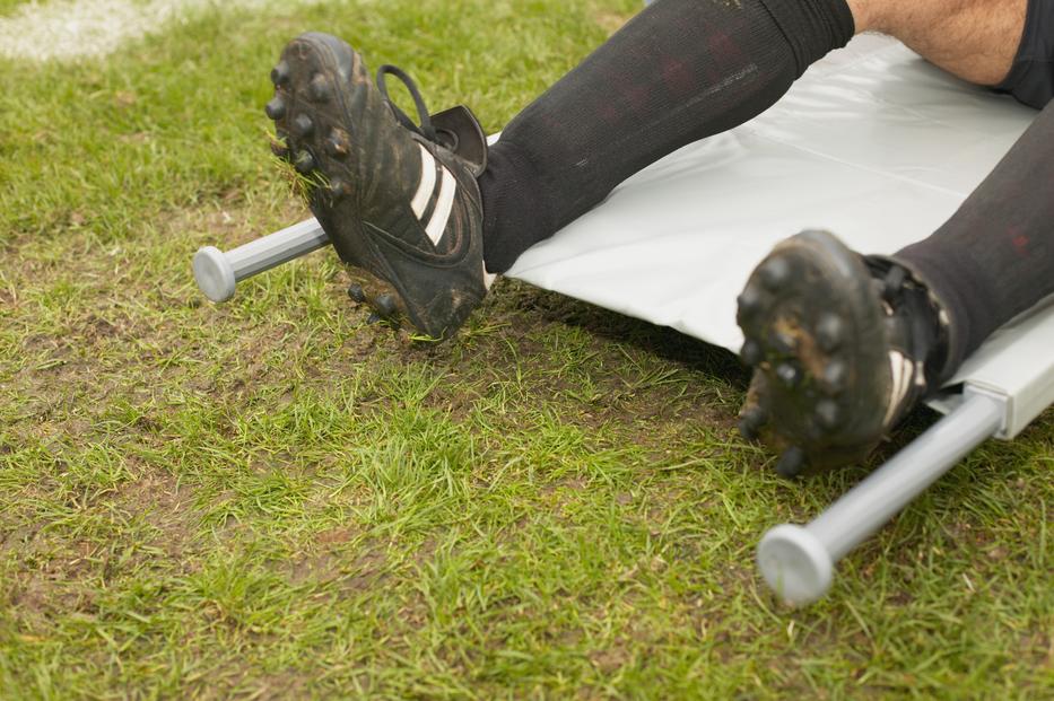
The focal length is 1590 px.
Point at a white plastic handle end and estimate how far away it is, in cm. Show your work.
Location: (795, 564)
Endpoints: (772, 529), (818, 598)
Span in the image = sqrt((818 - 772)^2 + (598 - 529)^2) = 83 px
Actual span ≈ 5.8 cm
Distance from the camera = focal length * actual span / span in the image = 1590 * 5.8 / 83 = 111.1 cm
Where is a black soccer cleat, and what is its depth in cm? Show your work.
Location: (385, 184)
Endpoints: (299, 37), (464, 317)
Span in the image = sqrt((464 - 299)^2 + (317 - 37)^2) = 325 px
Actual span ≈ 26.9 cm
Distance from the camera = focal length * actual span / span in the image = 1590 * 26.9 / 325 = 131.6 cm
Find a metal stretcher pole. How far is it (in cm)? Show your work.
Location: (871, 502)
Endpoints: (769, 586), (1002, 401)
Span in the image = sqrt((1002 - 769)^2 + (586 - 401)^2) = 298 px
Actual span ≈ 21.1 cm
Distance from the camera = focal length * actual span / span in the image = 1590 * 21.1 / 298 = 112.6 cm
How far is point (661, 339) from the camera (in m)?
1.52
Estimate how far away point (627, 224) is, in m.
1.50
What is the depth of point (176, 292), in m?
1.66
